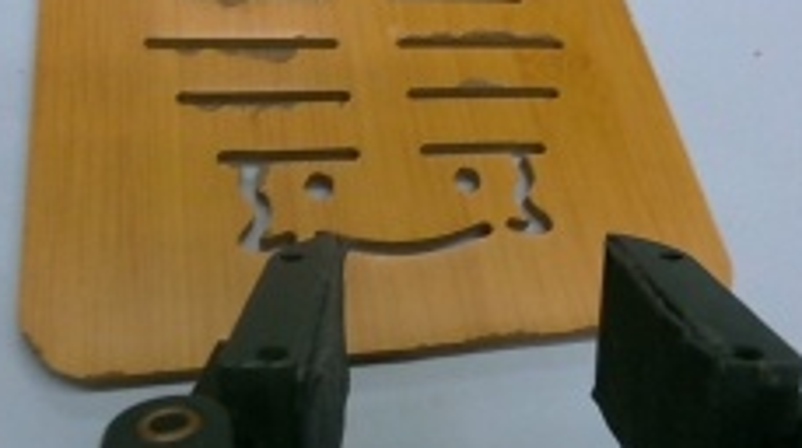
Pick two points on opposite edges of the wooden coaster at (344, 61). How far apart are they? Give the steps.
Real size ~ 13.9 cm
Edge pixels: (36, 112), (667, 112)
Size in pixels = 667 - 36 = 631 px
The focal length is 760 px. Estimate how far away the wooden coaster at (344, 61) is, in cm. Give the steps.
Depth = focal length * real size / size in pixels = 760 * 13.9 / 631 = 16.7 cm
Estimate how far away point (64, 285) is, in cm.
13.4
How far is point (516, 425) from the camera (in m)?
0.142
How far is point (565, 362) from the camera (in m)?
0.150
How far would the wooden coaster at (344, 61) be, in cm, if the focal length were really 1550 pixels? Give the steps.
Depth = focal length * real size / size in pixels = 1550 * 13.9 / 631 = 34.1 cm
